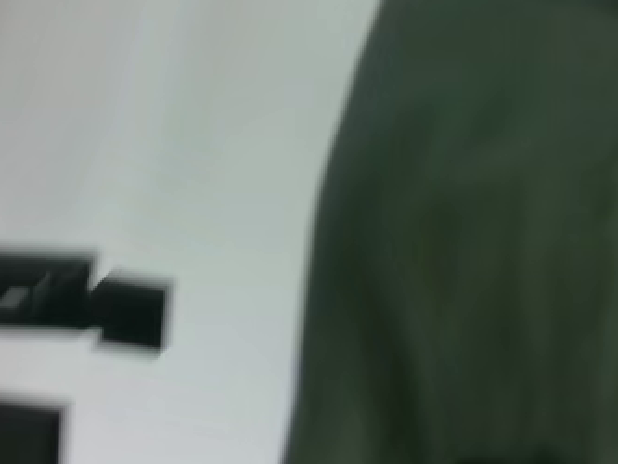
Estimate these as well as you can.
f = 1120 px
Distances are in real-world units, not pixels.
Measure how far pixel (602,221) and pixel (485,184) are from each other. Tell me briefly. Somewhere around 4.5 cm.
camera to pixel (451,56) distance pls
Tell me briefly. Maybe 38.8 cm.
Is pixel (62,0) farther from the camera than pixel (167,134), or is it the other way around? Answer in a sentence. It's pixel (62,0).
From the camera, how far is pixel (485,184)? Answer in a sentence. I'd say 36.1 cm.
